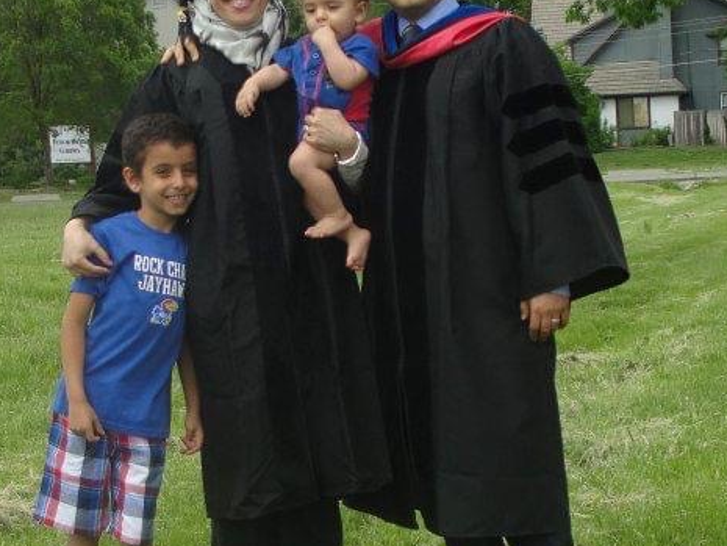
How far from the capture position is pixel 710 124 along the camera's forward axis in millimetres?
65046

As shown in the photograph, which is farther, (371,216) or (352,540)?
(352,540)

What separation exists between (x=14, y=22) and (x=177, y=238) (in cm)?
5538

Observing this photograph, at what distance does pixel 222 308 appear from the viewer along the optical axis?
4.79 metres

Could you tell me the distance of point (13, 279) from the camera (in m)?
15.7

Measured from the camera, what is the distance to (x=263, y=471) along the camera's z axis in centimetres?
475

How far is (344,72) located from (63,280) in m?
11.7

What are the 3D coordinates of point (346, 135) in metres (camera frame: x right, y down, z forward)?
(-0.06, -0.44, 4.69)

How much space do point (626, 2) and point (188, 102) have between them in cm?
1606

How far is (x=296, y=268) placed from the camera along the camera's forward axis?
4.84 m

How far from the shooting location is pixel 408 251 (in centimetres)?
490

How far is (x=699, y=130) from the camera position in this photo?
6473 centimetres

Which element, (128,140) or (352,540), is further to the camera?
(352,540)

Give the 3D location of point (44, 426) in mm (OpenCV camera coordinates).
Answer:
(-2147, 1031, 9829)

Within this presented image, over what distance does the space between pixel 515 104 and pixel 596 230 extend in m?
0.48

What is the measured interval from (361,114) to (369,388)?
2.97ft

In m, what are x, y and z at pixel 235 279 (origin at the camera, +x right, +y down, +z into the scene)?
(-0.42, 0.02, 4.77)

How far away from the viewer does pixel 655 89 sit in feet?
226

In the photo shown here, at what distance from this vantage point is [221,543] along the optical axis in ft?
16.5

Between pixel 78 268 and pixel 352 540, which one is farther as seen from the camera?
pixel 352 540

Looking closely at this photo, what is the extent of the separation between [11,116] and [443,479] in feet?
183
